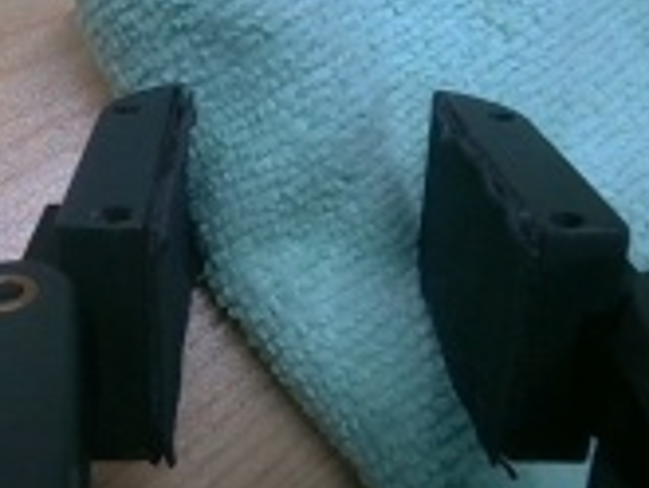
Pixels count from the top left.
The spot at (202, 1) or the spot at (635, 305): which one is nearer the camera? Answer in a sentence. The spot at (635, 305) is closest.
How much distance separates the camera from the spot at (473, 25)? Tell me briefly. Somewhere near 116 mm.
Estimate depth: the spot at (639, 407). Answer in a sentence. I'd say 72 mm.
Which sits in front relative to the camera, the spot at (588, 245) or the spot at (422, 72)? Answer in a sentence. The spot at (588, 245) sits closer.
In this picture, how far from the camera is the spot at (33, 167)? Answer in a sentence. It's about 108 mm away.
